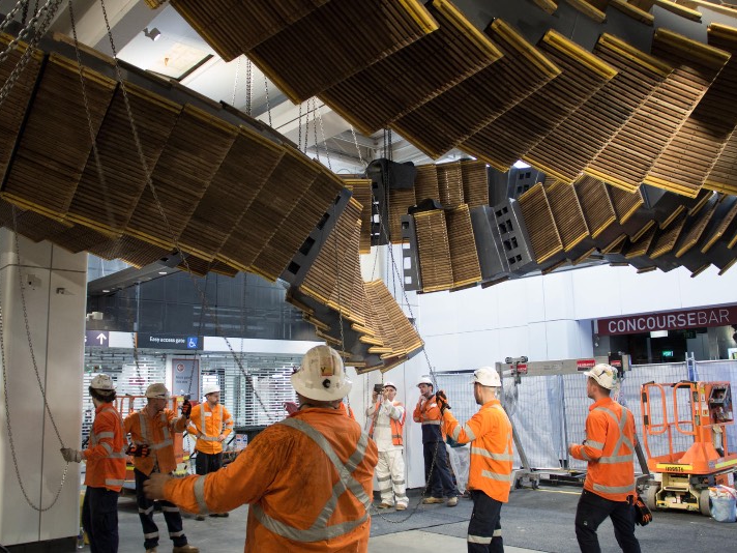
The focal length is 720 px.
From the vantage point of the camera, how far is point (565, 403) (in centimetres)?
1401

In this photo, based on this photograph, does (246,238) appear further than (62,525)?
No

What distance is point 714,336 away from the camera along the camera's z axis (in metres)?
19.7

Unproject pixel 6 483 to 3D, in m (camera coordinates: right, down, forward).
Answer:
(-4.05, 2.31, 7.99)

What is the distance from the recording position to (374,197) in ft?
26.1

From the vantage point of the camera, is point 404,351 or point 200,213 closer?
point 200,213

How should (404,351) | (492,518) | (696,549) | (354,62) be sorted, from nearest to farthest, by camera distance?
(354,62)
(492,518)
(696,549)
(404,351)

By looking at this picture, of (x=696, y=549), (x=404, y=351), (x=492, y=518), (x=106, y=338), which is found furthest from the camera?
(x=106, y=338)

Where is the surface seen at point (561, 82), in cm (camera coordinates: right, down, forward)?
(125, -126, 468)

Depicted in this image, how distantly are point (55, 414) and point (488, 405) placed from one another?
17.5 feet

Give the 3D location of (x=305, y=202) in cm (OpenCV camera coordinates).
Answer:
(-54, -64, 618)

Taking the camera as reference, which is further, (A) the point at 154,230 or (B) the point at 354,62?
(A) the point at 154,230

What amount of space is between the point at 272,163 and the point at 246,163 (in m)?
0.21

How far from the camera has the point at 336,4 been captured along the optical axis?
12.7 ft

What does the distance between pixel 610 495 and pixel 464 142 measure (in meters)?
2.95

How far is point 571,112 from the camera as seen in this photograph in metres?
4.89

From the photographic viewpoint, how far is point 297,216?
244 inches

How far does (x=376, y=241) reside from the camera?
8.21 m

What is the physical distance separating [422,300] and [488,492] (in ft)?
56.6

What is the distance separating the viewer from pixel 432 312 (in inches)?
890

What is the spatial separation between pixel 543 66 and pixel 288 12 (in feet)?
5.22

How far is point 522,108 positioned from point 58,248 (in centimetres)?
620

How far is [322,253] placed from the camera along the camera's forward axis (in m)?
6.78
